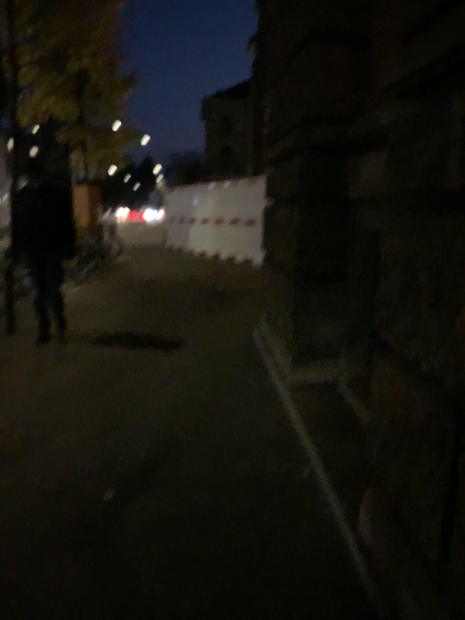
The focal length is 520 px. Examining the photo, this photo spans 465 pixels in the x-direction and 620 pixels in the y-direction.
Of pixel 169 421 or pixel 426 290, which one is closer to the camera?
pixel 426 290

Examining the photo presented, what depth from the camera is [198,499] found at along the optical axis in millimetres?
2455

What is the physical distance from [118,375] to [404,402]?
3055 millimetres

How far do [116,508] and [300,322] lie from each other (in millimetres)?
1863

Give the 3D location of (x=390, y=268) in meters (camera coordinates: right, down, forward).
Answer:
(0.55, -0.12, 1.79)

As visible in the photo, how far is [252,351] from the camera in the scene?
16.0 feet

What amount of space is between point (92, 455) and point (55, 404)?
917 millimetres

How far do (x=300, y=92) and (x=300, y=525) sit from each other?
8.75ft

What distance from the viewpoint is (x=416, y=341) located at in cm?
152

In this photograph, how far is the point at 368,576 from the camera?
188 cm

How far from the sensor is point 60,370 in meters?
4.47

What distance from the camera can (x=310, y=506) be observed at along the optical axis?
2.38m

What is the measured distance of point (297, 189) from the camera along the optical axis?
11.7ft

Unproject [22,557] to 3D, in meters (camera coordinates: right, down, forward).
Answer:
(-0.83, 1.01, 2.06)

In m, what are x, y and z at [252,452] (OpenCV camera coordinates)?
(0.11, 0.84, 2.91)

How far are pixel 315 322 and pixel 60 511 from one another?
2072mm

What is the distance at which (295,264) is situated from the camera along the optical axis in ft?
12.0

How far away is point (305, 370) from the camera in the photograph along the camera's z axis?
152 inches

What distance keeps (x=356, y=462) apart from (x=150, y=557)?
44.0 inches
